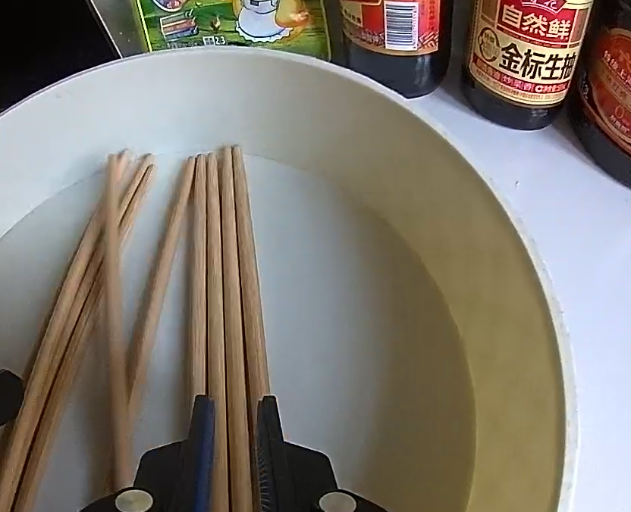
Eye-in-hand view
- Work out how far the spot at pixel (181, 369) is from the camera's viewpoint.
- about 0.168 m
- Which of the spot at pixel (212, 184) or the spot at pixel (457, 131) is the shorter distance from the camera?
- the spot at pixel (212, 184)
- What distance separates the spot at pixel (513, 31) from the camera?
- about 0.198 m
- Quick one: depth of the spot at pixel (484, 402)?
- about 0.148 m
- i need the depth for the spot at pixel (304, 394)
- about 0.162 m
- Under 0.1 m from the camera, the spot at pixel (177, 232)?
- no
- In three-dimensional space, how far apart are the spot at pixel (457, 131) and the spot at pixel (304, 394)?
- about 0.176 m
